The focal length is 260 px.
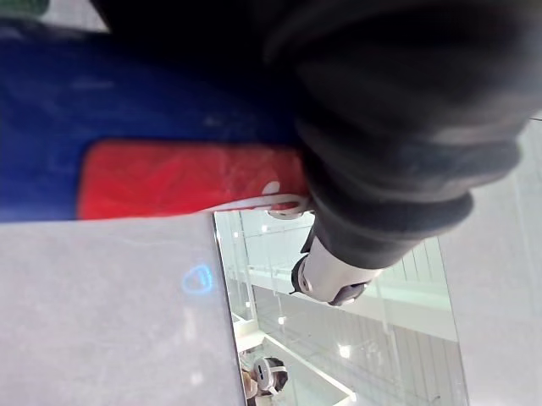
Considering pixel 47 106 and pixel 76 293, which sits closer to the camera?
pixel 47 106

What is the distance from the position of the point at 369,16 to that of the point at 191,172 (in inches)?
3.09

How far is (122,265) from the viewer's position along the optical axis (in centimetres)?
34.0

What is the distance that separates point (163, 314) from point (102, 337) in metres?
0.072

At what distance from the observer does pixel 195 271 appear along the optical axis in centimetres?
38.4

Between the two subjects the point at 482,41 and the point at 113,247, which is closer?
the point at 482,41

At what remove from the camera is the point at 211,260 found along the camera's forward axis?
15.66 inches

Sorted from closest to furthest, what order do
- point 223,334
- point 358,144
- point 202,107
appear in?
1. point 358,144
2. point 202,107
3. point 223,334

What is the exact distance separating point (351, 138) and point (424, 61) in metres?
0.041

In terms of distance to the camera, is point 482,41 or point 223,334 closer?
point 482,41

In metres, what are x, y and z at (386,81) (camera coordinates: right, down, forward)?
(0.024, -0.028, 0.056)

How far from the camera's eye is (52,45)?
3.78 inches

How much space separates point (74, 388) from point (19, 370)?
62 millimetres

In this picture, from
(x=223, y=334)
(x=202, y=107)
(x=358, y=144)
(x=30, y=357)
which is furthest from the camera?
(x=223, y=334)

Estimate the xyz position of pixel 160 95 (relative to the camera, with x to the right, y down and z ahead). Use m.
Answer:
(-0.053, -0.053, 0.117)

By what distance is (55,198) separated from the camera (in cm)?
10.2

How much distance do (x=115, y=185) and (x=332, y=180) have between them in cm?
7.7

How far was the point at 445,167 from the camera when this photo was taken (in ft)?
0.264

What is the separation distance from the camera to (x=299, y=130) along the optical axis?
0.081 m

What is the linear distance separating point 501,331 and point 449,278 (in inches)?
10.75

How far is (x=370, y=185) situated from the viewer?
3.70 inches

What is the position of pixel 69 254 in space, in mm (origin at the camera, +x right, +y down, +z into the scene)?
(-254, 53, 315)

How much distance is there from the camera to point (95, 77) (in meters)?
0.106
